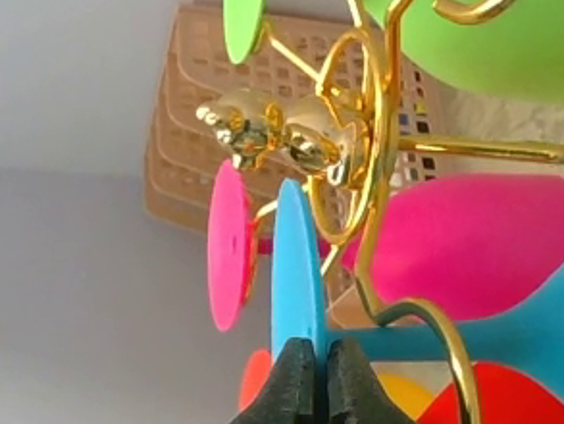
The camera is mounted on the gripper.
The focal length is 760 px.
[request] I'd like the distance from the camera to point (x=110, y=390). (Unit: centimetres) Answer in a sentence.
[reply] Point (x=110, y=390) sits 95.5 cm from the camera.
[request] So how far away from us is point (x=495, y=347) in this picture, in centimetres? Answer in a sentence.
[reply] Measured from the camera, point (x=495, y=347) is 17.1 cm away.
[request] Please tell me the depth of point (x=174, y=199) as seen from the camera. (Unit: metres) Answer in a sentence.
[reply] Point (x=174, y=199) lies at roughly 0.984 m from the camera.
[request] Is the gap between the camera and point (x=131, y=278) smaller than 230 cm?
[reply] Yes
